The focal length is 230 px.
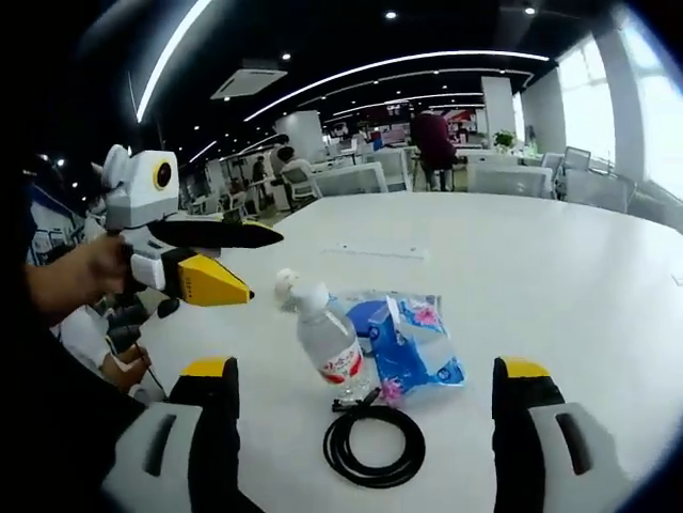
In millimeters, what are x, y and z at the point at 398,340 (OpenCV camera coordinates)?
(53, 108, 294)

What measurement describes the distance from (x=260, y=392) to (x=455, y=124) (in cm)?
581.4

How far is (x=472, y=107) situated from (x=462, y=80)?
739mm

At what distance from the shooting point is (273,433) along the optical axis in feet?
0.738

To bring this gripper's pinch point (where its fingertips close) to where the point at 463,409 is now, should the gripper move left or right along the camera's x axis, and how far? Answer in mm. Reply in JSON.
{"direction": "right", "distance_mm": 119}

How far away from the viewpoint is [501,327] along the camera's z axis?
1.012ft

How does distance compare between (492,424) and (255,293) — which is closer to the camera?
(492,424)

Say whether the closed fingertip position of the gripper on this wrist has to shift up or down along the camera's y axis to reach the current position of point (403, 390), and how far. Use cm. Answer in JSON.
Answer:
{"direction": "down", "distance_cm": 9.6}

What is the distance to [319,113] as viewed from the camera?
5.223 meters

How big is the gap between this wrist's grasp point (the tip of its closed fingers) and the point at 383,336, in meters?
0.189

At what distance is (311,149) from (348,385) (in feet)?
19.347

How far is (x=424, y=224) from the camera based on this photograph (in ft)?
2.334

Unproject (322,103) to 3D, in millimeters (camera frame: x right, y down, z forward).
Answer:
(-1018, -4343, 5056)

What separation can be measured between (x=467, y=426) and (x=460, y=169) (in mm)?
3313

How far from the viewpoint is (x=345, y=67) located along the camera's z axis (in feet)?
10.042

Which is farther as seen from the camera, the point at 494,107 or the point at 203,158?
the point at 203,158

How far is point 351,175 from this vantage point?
1.213m

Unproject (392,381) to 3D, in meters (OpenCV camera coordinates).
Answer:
(0.040, 0.150, 0.253)

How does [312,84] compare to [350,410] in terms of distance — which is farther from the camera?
[312,84]

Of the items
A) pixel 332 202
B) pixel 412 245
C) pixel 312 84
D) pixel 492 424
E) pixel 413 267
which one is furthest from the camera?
pixel 312 84

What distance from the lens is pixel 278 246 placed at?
31.60 inches

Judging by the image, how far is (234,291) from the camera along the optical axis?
0.364 ft

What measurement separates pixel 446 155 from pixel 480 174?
1670mm

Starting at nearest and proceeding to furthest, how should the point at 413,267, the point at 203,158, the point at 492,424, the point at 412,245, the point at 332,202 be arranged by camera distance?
the point at 492,424 < the point at 413,267 < the point at 412,245 < the point at 332,202 < the point at 203,158

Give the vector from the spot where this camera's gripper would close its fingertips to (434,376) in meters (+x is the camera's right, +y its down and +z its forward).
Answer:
(0.070, 0.070, 0.086)

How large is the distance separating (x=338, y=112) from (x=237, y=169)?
309.5cm

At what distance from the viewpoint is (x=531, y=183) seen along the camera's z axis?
0.788 metres
